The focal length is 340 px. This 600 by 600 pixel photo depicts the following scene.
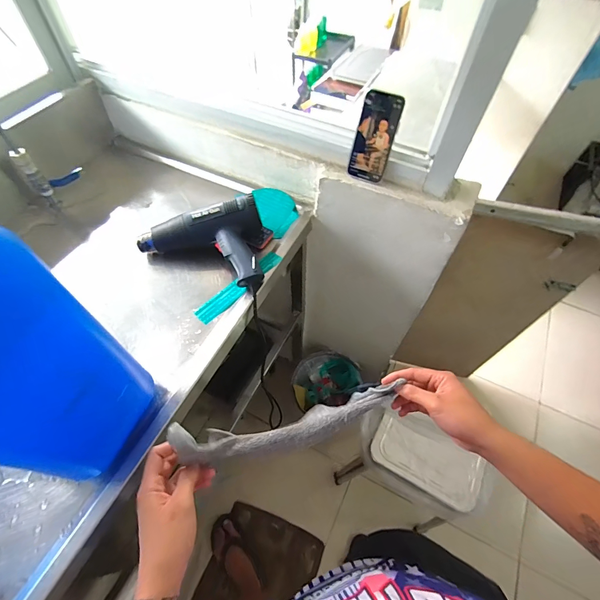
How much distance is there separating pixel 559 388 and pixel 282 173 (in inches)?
54.44

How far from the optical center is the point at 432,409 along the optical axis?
40.2 centimetres

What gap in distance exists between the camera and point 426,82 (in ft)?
2.929

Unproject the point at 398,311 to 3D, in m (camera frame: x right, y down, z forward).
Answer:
(0.258, 0.030, 0.885)

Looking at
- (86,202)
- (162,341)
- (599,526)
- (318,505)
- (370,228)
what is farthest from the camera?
(318,505)

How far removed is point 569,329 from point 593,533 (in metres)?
1.440

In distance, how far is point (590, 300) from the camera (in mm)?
1467

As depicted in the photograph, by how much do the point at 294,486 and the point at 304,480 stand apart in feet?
0.129

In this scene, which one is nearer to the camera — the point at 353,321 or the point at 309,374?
the point at 353,321

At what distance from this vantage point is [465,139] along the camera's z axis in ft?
1.760

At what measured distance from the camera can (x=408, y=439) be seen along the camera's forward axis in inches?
35.39

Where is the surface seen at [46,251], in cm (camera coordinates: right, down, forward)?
(-61.6, -11.7, 82.1)

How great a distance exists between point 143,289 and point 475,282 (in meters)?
0.864

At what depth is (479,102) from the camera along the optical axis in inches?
19.21

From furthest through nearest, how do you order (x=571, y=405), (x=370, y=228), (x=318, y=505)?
1. (x=571, y=405)
2. (x=318, y=505)
3. (x=370, y=228)

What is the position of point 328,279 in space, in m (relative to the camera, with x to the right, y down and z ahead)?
(0.076, -0.055, 0.900)

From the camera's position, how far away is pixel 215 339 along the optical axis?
59.0cm

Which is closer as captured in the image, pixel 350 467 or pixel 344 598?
pixel 344 598

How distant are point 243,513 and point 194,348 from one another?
829mm

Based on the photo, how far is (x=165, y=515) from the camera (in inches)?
13.62

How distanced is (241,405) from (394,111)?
2.519ft

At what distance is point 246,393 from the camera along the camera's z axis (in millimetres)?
947
